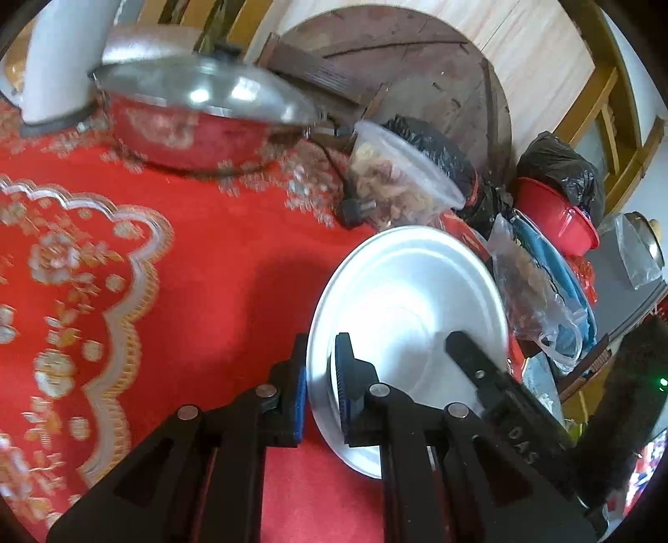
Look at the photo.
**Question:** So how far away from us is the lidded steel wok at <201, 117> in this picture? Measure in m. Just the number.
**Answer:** 0.143

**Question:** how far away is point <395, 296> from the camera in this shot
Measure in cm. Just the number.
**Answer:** 15.0

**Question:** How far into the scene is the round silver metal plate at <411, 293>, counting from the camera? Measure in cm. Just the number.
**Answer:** 15.2

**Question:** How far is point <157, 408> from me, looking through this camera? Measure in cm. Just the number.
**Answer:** 9.8

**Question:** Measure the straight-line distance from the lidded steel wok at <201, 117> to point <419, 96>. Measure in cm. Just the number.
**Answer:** 93.8

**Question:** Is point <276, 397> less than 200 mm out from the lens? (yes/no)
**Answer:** Yes.

